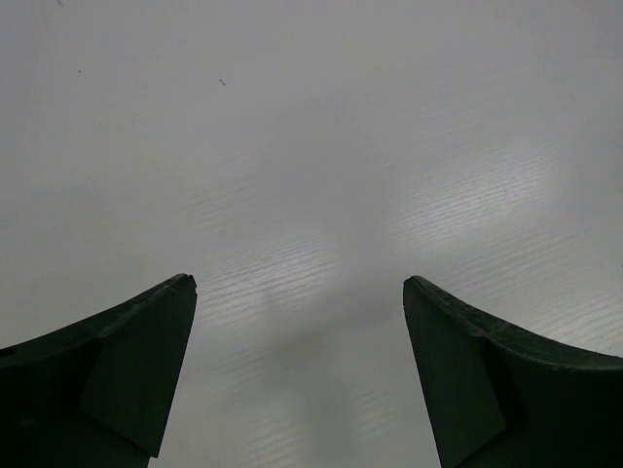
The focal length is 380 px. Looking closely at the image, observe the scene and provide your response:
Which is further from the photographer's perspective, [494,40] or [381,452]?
[494,40]

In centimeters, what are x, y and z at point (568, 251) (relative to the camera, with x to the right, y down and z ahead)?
(16.9, 0.8, 25.1)

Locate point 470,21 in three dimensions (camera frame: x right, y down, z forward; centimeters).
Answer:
(11.5, -15.9, 27.6)

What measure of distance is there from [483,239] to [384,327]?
0.089m

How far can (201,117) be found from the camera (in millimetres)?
271

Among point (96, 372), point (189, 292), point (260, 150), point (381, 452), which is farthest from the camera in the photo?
point (260, 150)

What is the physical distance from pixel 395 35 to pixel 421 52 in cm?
2.3

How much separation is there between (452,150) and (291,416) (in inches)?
8.16

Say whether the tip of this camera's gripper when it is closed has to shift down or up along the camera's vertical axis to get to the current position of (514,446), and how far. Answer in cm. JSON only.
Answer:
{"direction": "down", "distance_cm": 2.3}

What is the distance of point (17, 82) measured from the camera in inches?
10.99

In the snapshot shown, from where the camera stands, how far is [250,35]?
0.279m

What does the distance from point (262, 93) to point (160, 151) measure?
8.4cm

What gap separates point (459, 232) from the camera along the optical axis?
0.837 feet

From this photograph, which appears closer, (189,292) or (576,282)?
(189,292)

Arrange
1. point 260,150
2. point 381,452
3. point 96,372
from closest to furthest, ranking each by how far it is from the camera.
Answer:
point 96,372
point 381,452
point 260,150

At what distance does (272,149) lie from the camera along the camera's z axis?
267mm

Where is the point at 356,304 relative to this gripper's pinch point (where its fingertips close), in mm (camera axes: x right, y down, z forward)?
(34, 27, 101)

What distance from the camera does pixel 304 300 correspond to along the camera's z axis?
25.2 centimetres

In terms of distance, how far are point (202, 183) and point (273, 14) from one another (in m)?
0.138

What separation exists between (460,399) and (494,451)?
1.6cm

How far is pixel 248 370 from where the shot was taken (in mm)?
247

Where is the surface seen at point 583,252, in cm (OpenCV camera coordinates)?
(17.9, 0.8, 25.0)

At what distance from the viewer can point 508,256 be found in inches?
9.91

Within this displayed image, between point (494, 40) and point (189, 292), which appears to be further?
point (494, 40)

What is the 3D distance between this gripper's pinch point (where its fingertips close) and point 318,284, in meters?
0.105

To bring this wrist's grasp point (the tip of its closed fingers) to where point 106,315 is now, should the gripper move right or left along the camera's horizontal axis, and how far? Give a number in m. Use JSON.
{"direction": "left", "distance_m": 0.050}

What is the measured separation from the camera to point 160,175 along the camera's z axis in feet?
0.874
